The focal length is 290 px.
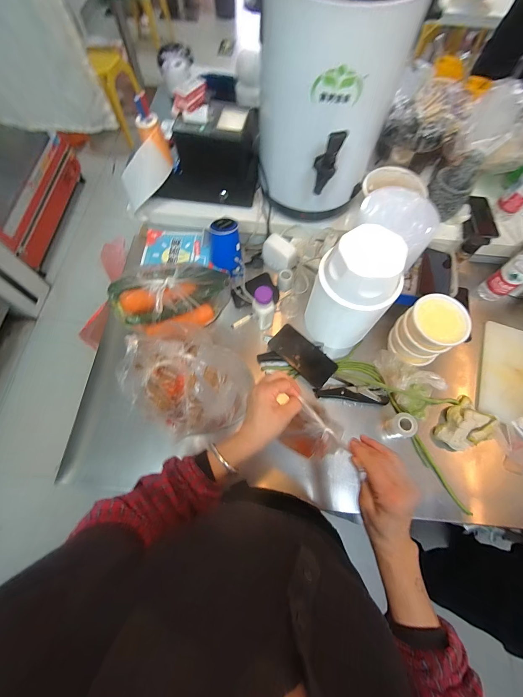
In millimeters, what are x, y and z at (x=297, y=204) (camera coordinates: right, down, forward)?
(92, -364, 724)

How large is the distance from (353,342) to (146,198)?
659 millimetres

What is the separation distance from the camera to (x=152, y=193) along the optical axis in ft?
2.45

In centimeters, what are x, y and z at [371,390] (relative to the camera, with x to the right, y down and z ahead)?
(26.1, 10.0, 67.9)

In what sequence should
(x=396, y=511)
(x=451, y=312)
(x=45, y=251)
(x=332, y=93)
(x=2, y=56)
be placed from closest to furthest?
(x=396, y=511) → (x=332, y=93) → (x=451, y=312) → (x=2, y=56) → (x=45, y=251)

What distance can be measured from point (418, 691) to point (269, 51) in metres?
0.94

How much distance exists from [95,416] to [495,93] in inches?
66.34

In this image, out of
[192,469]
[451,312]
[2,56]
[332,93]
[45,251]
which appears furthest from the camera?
[45,251]

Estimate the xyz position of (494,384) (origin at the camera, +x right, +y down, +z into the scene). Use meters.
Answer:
(0.572, 0.088, 0.702)

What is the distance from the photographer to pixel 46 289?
180.7 centimetres

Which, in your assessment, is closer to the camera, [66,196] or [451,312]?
[451,312]

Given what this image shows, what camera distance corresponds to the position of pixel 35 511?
1247 mm

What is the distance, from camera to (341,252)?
20.32 inches

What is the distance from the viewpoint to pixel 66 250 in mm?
1897

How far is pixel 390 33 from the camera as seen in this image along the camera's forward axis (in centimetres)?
46.1

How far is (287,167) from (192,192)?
267mm

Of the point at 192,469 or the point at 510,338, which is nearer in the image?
the point at 192,469

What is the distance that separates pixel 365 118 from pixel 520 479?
852 mm

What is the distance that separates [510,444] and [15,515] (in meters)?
1.80

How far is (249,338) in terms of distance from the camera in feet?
2.55

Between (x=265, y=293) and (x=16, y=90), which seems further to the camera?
(x=16, y=90)

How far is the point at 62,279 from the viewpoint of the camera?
69.24 inches

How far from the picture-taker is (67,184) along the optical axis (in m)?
1.95
